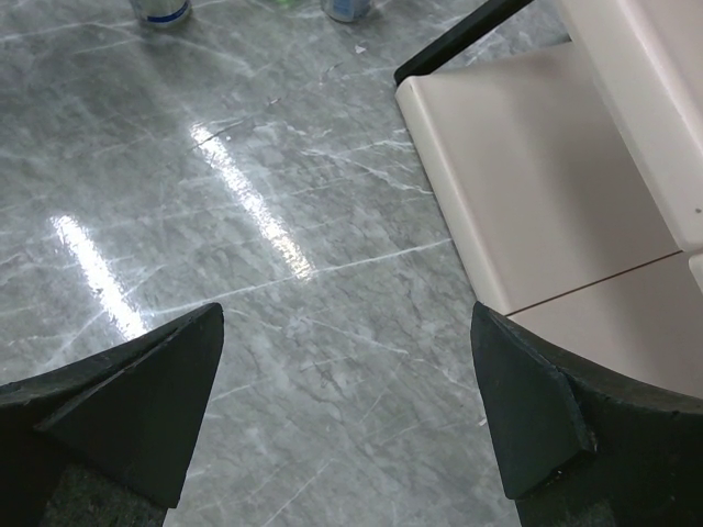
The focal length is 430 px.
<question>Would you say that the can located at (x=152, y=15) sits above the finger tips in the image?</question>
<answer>Yes.</answer>
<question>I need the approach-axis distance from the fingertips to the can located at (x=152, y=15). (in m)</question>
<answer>It's 0.341 metres.</answer>
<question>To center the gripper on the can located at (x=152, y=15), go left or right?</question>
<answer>The can located at (x=152, y=15)? left.</answer>
